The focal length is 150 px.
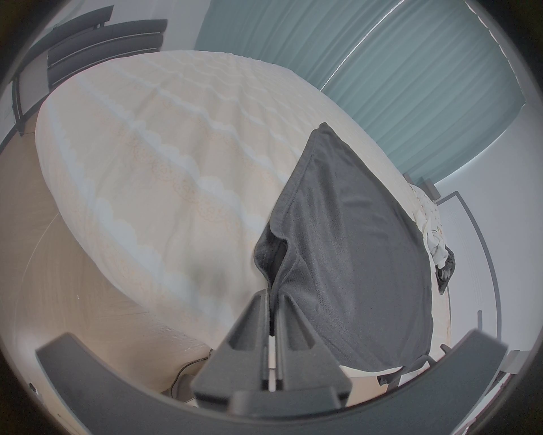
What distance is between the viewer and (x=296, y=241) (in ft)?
0.450

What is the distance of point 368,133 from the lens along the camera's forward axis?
123.5cm

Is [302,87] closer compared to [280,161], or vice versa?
[280,161]

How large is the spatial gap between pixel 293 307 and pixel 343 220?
0.483ft

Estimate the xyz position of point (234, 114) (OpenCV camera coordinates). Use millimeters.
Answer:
(-54, -150, 185)

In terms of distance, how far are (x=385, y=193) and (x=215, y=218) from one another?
1.407ft

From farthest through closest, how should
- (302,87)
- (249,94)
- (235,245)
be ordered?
(302,87)
(249,94)
(235,245)

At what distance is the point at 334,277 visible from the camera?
13.9 cm

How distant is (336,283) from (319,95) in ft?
3.356

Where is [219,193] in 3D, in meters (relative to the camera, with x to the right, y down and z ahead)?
(-0.045, -0.021, 0.124)

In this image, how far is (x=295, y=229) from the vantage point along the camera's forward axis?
14.3 cm

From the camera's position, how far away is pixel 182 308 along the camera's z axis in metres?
0.081

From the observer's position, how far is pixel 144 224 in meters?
0.085

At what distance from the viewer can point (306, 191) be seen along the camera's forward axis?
17.6 cm

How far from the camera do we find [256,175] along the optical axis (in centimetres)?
15.6

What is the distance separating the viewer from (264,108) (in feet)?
0.811

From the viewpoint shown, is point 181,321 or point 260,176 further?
point 260,176

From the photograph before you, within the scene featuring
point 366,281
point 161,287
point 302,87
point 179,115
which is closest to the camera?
point 161,287

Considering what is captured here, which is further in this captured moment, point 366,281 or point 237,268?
point 366,281

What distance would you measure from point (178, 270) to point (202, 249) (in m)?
0.022

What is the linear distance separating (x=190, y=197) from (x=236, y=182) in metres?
0.046

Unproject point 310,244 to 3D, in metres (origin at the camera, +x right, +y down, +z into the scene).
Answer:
(0.039, 0.027, 0.140)

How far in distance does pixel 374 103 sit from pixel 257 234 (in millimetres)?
1740
